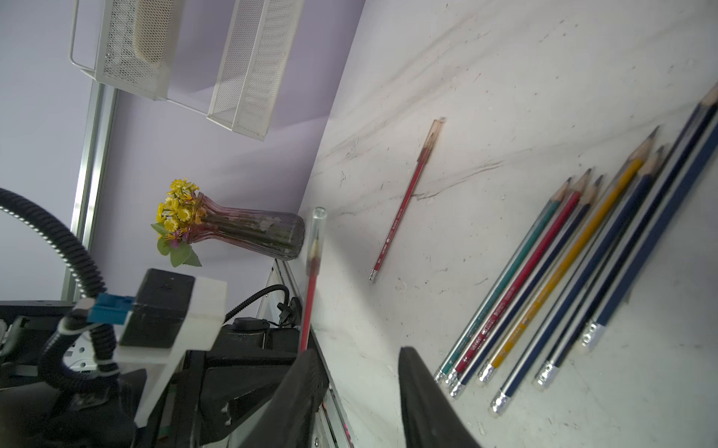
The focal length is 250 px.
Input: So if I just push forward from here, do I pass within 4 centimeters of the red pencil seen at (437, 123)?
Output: No
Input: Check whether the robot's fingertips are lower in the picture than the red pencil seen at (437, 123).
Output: Yes
